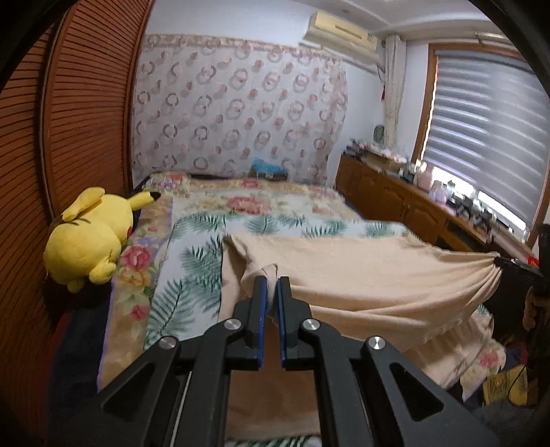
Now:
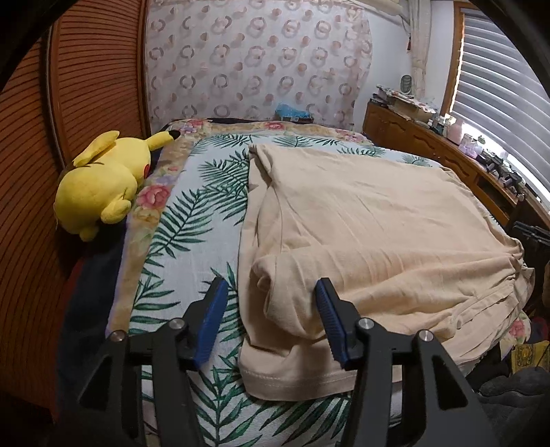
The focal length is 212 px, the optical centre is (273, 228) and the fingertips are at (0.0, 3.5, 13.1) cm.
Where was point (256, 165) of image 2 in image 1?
[229, 256]
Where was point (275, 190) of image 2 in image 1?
[247, 280]
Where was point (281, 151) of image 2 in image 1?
[251, 239]
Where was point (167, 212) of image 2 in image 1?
[157, 301]
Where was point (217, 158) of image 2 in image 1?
[195, 245]
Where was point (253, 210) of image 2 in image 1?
[226, 305]
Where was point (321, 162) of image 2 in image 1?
[286, 251]
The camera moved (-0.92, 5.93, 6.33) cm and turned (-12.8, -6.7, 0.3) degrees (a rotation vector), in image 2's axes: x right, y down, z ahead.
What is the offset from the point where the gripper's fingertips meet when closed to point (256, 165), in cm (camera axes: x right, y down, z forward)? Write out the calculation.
In image 1: (229, 256)
Lens distortion: too large to triangulate
Depth by eye ≈ 28.7 cm
Right of the camera ≈ -2.3 cm
Down from the camera ≈ -8.9 cm
From the fingertips = (right, down, depth) - fingertips = (-2.3, -8.9, 28.7) - (0.0, 3.5, 13.1) = (-2.3, -12.4, 15.6) cm
Between the fingers? no
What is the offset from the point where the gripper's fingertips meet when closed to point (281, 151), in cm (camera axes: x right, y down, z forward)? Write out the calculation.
In image 1: (251, 239)
Lens distortion: too large to triangulate
Depth by eye ≈ 31.7 cm
Right of the camera ≈ 1.2 cm
Down from the camera ≈ -12.1 cm
From the fingertips = (right, down, depth) - fingertips = (1.2, -12.1, 31.7) - (0.0, 3.5, 13.1) = (1.2, -15.6, 18.6) cm
Between the fingers? no
